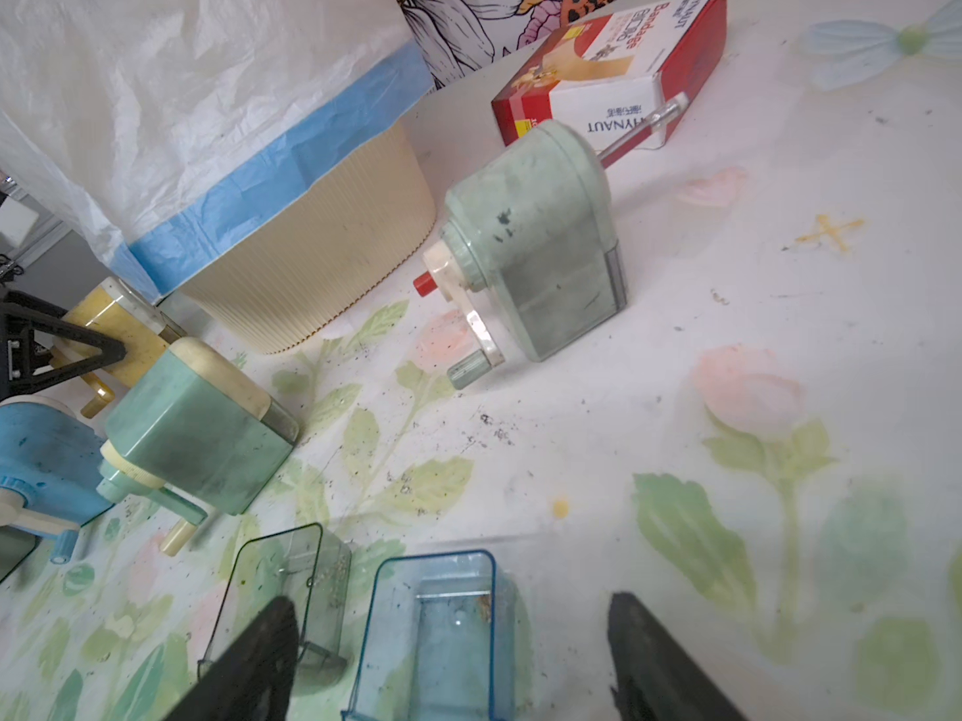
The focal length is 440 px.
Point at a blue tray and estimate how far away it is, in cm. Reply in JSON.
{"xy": [439, 637], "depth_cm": 17.3}
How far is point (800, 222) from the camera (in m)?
0.211
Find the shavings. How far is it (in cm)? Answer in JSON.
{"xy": [492, 418], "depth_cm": 22.1}
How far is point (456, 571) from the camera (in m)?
0.184
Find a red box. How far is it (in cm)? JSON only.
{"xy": [615, 66], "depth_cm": 29.1}
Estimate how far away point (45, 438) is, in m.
0.300
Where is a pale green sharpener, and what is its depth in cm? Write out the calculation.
Position in the image: (534, 256)
Edges: (492, 162), (552, 354)
Span in the image = √((552 - 492)² + (354 - 162)²) = 201 px
True span ≈ 9.0 cm
Depth = focal length · true span / span in the image = 440 · 9.0 / 201 = 19.7 cm
